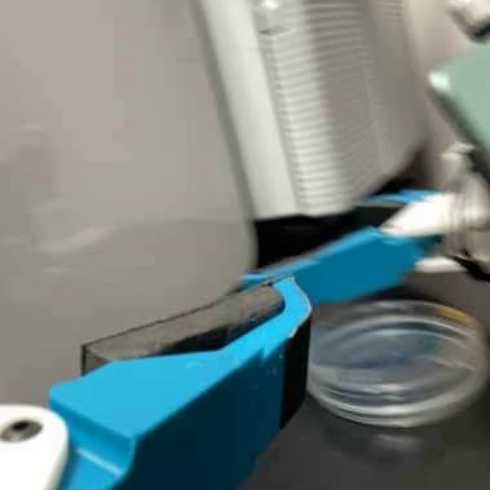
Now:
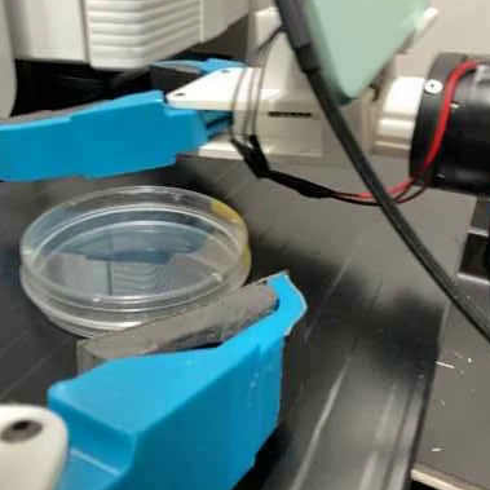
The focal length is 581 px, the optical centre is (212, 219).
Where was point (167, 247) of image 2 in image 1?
[411, 350]
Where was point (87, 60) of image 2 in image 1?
[300, 211]
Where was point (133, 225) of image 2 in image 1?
[378, 335]
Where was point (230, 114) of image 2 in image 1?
[441, 235]
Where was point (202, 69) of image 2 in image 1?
[400, 201]
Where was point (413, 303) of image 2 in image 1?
out of view
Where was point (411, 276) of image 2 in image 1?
out of view
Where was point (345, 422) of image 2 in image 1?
out of view
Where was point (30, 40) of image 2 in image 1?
[258, 206]
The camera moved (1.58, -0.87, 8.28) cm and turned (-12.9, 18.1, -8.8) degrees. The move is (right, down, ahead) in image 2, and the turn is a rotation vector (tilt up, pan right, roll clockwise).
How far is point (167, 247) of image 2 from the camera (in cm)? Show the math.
In image 1: (411, 350)
Lens distortion: small
Without the rotation = (411, 350) rotated by (12.9, -18.1, 8.8) degrees = (207, 226)
Disparity in x = 207 − 167 = 40 px
Pixels from centre = 207 − 212 = -5 px
Depth = (focal length × move right − pixels from centre × move ahead) ÷ disparity = (581 × 1.58 − (-5) × 8.28) ÷ 40 = (917.98 − (-41.4)) ÷ 40 = 959.38 ÷ 40 = 24.0 cm
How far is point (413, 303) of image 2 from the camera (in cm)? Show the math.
In image 1: out of view, so can't triangulate
Estimated depth ≈ 23.2 cm
